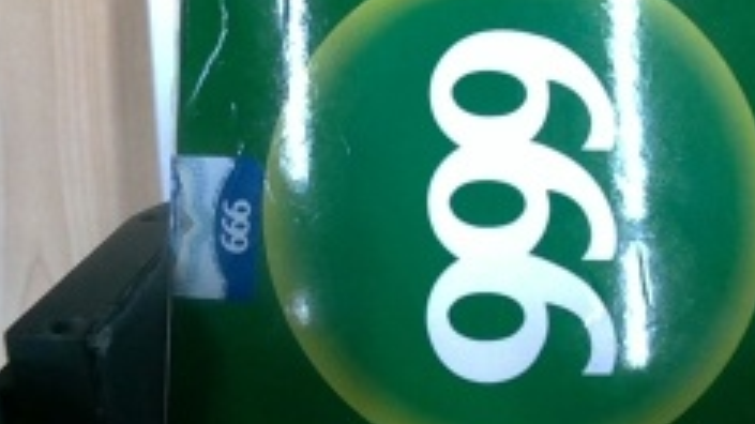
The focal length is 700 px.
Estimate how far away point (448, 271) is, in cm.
7.7
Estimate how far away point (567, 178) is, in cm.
7.7
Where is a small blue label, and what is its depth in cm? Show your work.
Pixel: (220, 184)
Edge pixels: (218, 158), (218, 297)
Size in the image = 297 - 158 = 139 px
Actual size ≈ 1.5 cm
Distance from the camera = focal length * actual size / size in the image = 700 * 1.5 / 139 = 7.6 cm
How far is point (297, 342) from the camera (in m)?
0.076
